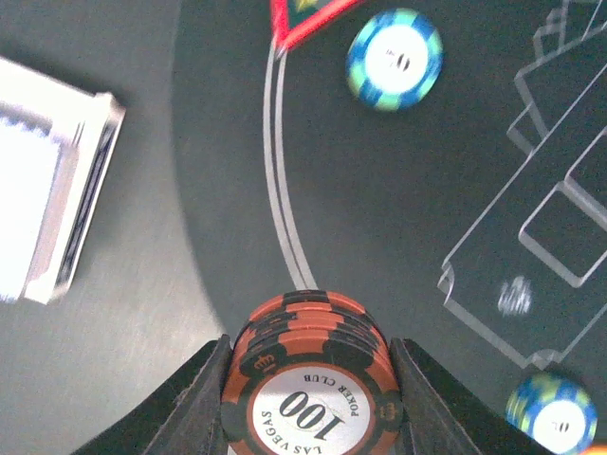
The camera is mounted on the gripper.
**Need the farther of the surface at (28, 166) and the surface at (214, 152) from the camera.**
Farther: the surface at (214, 152)

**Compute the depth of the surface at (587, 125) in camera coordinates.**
Maybe 18.2cm.

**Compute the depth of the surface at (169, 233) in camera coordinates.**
The depth is 18.1cm.

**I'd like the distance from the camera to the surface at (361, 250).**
Around 18.5cm.

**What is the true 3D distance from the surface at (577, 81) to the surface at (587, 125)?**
Somewhere around 2.2cm.

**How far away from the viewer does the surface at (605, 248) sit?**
I'd say 19.1cm.

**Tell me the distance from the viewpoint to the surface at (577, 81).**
Looks like 17.9cm.

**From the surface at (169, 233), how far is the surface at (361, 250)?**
Straight line: 9.5cm.

